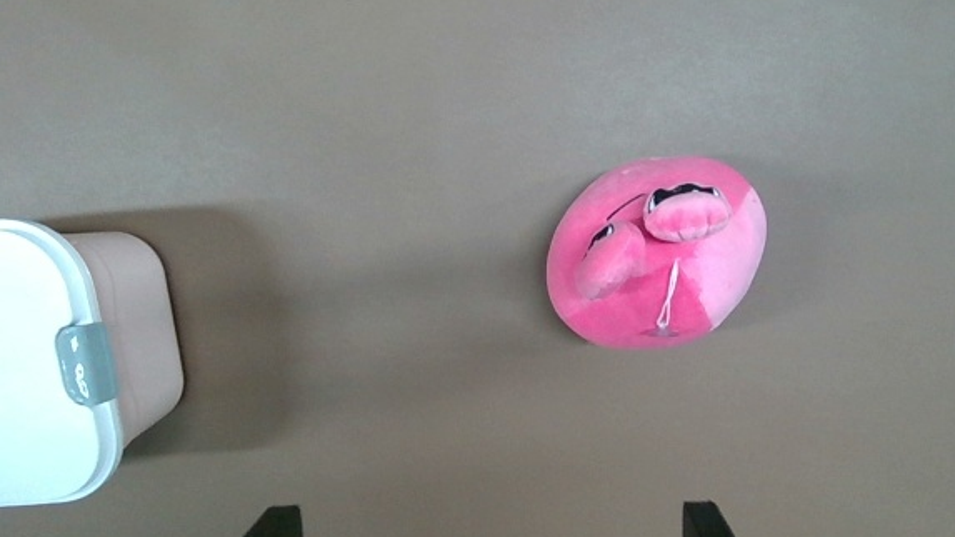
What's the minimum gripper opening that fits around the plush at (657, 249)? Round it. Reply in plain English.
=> The breadth of the plush at (657, 249) is about 0.17 m.
